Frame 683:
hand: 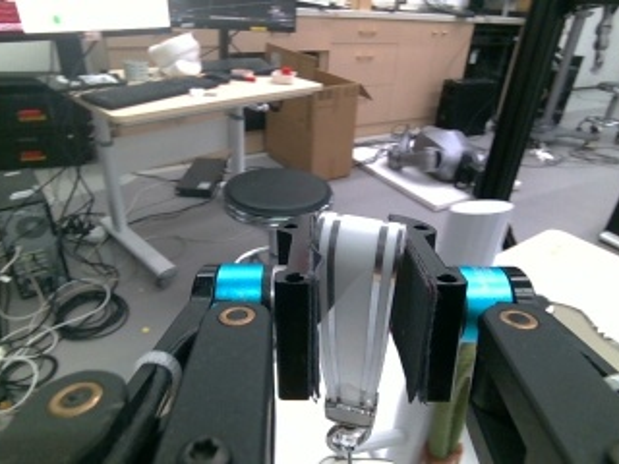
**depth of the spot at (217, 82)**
Approx. 1.46 m

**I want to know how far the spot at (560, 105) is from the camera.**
Approx. 3.50 m

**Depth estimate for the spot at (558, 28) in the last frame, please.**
Approx. 1.16 m

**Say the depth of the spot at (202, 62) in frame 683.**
Approx. 1.70 m

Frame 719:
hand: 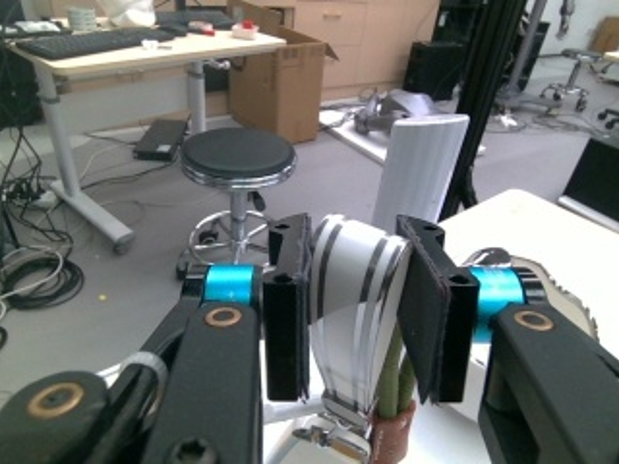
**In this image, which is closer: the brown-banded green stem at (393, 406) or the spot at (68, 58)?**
The brown-banded green stem at (393, 406)

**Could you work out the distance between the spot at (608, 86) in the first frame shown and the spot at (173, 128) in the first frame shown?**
Approx. 3.57 m

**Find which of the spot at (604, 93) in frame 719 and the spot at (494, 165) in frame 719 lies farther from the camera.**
The spot at (604, 93) in frame 719

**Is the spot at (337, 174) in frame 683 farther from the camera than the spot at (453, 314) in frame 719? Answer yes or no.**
Yes

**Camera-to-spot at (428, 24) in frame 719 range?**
Approx. 3.27 m

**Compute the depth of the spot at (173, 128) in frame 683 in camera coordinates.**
Approx. 1.76 m

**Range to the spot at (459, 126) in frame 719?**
Approx. 0.11 m

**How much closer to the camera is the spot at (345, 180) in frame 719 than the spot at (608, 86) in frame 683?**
1.41 m

